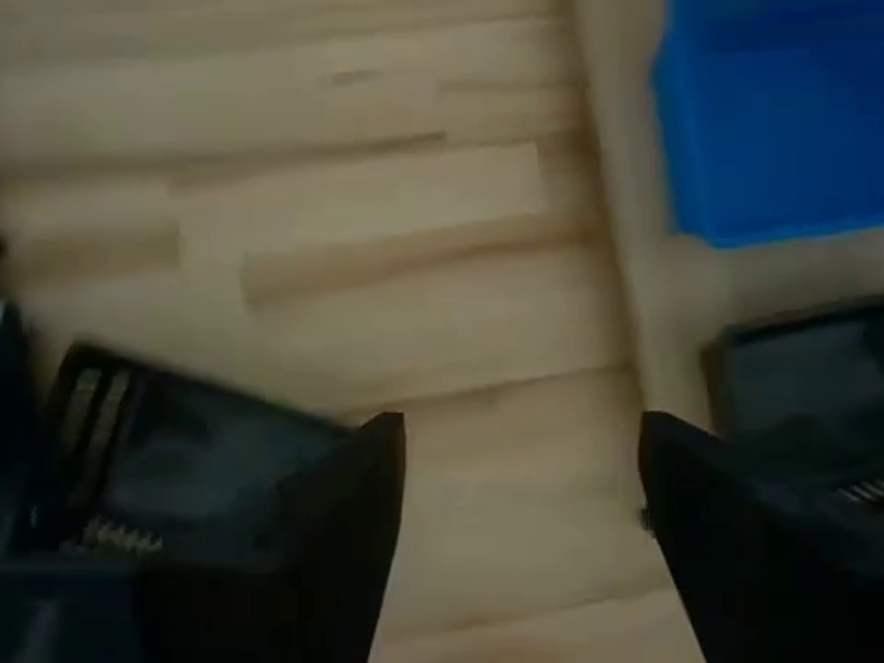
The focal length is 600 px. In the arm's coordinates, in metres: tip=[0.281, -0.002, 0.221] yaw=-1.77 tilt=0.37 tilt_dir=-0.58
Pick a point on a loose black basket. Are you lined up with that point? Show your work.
Loose black basket: pixel (161, 461)
Where the gripper would land: (438, 369)
Gap right in the image ≈ -0.146 m
Gap up in the image ≈ -0.046 m
Image right, in the arm's axes = (cos(yaw), sin(yaw)) = (cos(-1.77), sin(-1.77)) = (-0.198, -0.980)
Image up, in the arm's axes = (-sin(yaw), cos(yaw)) = (0.980, -0.198)
Move = gap right * image right + gap up * image up = -0.146 * (-0.198, -0.980) + (-0.046) * (0.980, -0.198) = (-0.016, 0.152) m
New position = tip + move = (0.281, -0.002) + (-0.016, 0.152) = (0.265, 0.150) m
Length of the move = sqrt((-0.016)^2 + 0.152^2) = 0.153 m
Lined up (within 0.02 m)? 0.153 >= 0.02, so no
